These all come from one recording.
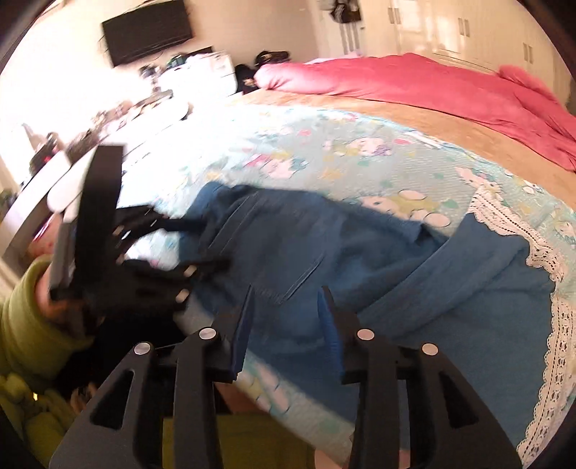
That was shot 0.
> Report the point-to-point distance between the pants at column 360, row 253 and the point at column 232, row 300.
~12.8 cm
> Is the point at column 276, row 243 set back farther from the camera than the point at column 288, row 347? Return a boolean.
true
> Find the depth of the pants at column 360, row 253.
~20.2 cm
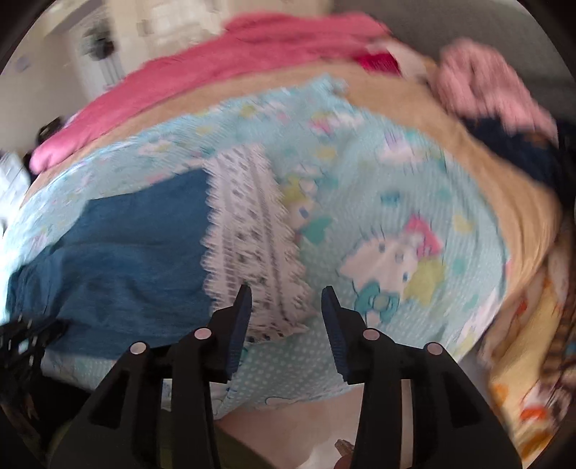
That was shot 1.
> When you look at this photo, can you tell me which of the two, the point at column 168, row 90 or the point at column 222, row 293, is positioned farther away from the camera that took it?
the point at column 168, row 90
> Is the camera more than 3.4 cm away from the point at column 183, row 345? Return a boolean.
true
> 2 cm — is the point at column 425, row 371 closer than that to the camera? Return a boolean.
false
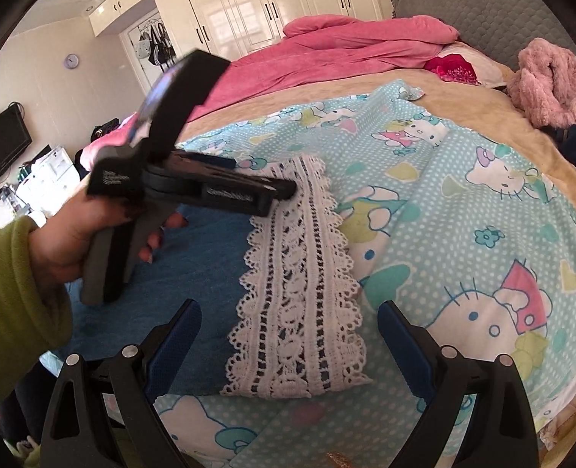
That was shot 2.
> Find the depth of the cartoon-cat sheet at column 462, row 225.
~13.0 cm
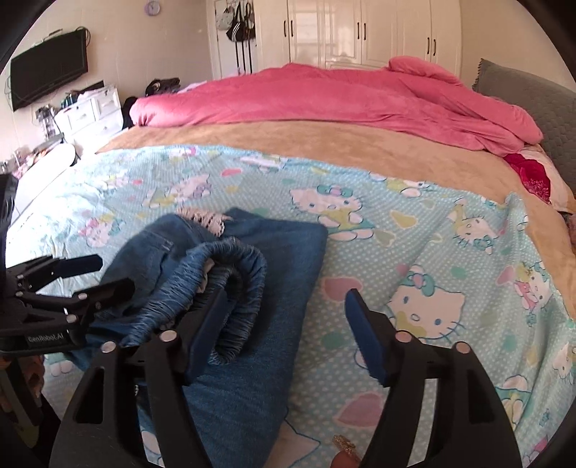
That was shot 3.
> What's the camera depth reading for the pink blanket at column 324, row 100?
~56.0 cm
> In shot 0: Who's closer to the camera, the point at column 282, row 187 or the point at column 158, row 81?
the point at column 282, row 187
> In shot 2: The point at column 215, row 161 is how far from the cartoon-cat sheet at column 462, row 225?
~24.6 cm
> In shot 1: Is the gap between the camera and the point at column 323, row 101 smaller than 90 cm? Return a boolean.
true
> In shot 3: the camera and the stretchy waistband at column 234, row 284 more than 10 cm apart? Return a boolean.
true
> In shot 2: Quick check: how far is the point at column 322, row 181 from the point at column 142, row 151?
~13.4 cm
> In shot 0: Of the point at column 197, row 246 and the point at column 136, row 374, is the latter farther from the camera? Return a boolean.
false
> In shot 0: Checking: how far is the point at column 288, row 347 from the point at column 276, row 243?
~10.5 cm
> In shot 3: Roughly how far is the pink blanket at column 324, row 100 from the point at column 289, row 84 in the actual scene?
~12.9 cm
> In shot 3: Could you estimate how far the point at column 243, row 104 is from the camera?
~58.9 cm
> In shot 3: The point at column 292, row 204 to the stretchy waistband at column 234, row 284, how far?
~15.7 cm
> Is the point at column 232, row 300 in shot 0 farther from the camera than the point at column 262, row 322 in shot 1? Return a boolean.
true
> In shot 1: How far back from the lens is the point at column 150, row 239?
~19.9 cm
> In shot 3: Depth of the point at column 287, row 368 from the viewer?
~12.2 cm
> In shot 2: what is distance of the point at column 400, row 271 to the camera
~11.9 cm
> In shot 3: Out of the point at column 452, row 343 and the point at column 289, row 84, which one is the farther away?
the point at column 289, row 84
